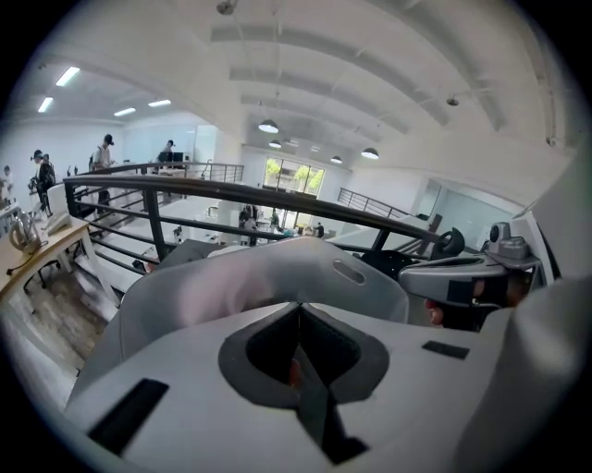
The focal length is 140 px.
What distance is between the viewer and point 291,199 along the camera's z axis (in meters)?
0.627

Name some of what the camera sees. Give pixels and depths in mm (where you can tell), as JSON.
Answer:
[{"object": "basket", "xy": [231, 282]}, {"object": "black metal railing", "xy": [185, 188], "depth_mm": 522}]

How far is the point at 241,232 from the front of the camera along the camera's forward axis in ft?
2.334

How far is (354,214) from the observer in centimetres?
71.1

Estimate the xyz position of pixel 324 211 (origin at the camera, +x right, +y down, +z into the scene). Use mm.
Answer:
(146, -115, 680)

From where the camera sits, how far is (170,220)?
0.559 metres

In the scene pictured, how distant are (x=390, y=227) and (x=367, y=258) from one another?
0.270 m

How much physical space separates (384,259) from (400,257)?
0.120 m

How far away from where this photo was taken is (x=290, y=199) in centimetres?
62.6

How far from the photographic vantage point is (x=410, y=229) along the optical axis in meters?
0.803

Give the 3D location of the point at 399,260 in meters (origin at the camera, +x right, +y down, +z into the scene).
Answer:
(0.580, 0.145, 0.666)

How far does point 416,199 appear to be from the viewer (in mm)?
2650

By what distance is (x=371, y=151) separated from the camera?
265.9cm
